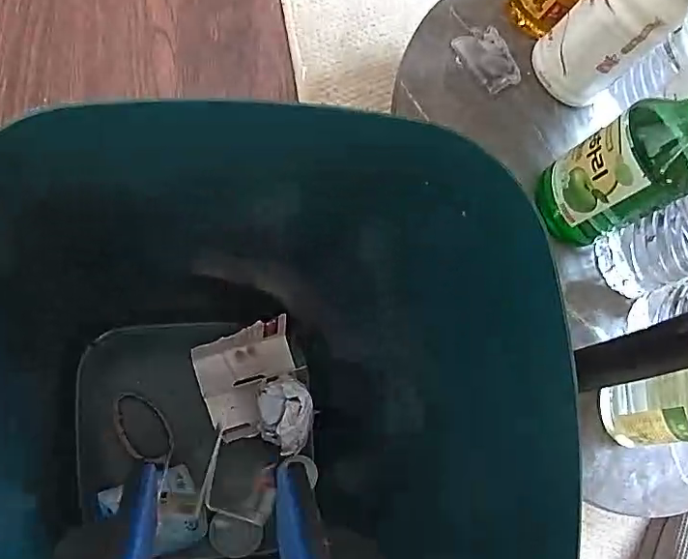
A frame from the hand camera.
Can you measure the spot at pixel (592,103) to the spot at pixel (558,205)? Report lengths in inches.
Around 5.6 in, point to point.
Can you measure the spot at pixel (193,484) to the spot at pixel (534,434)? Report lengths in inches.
Around 10.9 in, point to point.
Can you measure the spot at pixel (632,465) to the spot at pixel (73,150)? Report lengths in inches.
Around 16.2 in, point to point.
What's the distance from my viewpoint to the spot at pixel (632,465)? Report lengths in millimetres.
Looks like 390 mm.
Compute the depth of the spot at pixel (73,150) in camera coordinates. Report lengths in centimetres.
It's 19.0 cm away.
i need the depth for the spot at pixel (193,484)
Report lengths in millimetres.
Estimated at 405 mm.
